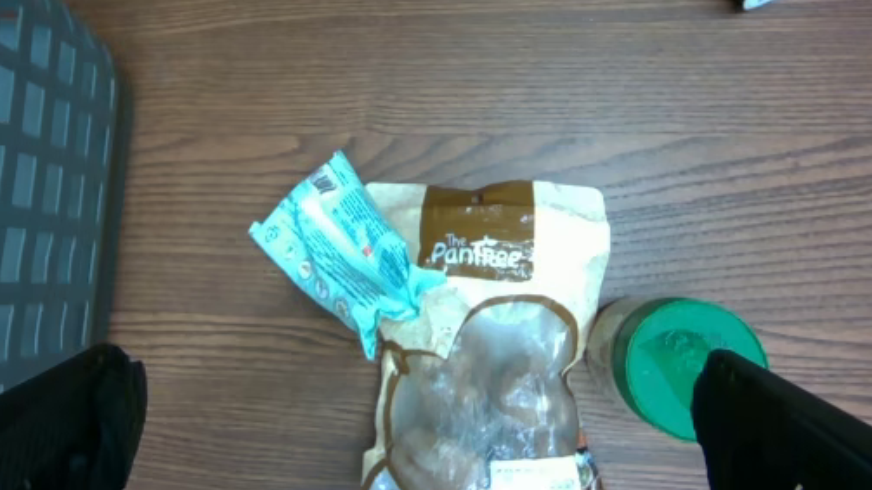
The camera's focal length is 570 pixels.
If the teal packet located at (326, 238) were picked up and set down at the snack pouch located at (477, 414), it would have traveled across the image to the right.
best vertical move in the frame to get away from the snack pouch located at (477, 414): up
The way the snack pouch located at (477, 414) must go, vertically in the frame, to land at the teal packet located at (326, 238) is up.
